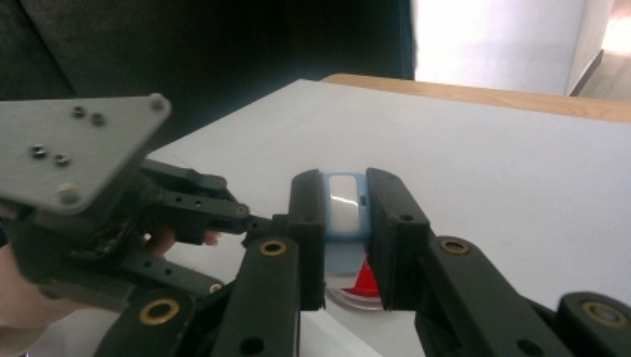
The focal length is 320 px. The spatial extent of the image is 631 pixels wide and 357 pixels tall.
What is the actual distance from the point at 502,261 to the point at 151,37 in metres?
1.171

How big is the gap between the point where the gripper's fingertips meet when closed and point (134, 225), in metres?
0.103

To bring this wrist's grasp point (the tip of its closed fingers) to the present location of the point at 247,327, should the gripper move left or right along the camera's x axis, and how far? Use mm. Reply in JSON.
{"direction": "left", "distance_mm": 20}

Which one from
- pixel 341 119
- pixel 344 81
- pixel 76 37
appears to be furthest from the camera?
pixel 76 37

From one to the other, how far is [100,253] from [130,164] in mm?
45

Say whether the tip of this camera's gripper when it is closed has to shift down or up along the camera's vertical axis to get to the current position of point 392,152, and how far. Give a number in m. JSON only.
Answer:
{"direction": "up", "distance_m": 0.038}

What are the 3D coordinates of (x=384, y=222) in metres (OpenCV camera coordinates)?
(0.017, 0.011, 0.078)

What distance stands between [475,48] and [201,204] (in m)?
1.620

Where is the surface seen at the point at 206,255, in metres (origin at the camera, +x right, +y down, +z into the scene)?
(-0.095, 0.067, 0.283)

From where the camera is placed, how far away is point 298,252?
7.0cm

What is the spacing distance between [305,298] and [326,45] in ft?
4.686

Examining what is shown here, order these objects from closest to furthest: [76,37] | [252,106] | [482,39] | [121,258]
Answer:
[121,258] → [252,106] → [76,37] → [482,39]

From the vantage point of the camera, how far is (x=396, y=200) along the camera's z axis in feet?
0.276

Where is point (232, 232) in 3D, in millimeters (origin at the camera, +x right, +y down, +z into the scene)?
(-45, 30, 179)

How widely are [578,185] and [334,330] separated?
226 millimetres

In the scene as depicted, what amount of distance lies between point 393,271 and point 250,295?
36 mm

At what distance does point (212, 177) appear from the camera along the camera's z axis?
0.184 m

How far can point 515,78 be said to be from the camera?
143.2 cm

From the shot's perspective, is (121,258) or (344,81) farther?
(344,81)

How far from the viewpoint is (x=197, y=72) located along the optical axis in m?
1.153

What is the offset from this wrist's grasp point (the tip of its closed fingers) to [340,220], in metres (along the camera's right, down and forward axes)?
(-0.002, 0.003, -0.022)

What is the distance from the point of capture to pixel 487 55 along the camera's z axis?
144.2cm

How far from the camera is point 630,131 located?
0.298m

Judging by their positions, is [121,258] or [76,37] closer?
[121,258]

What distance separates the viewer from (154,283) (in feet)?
0.463

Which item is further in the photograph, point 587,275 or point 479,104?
point 479,104

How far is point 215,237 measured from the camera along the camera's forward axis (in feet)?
0.635
